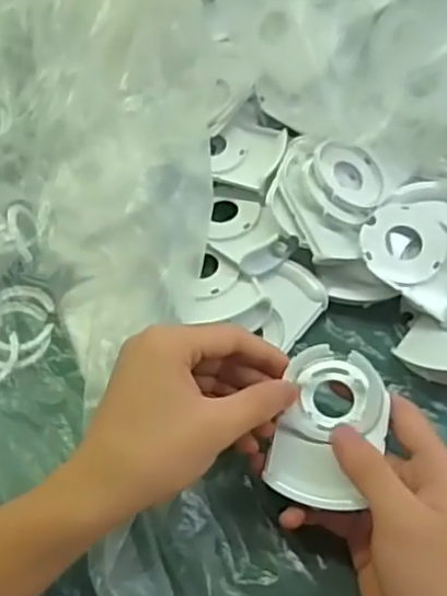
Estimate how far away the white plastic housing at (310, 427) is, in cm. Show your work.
Edge pixels: (352, 350), (317, 509)
Physical span ≈ 8.6 cm
Span in the image = √((352 - 317)² + (509 - 350)²) = 163 px
Focal length ≈ 650 px
Depth = focal length · physical span / span in the image = 650 · 8.6 / 163 = 34.3 cm
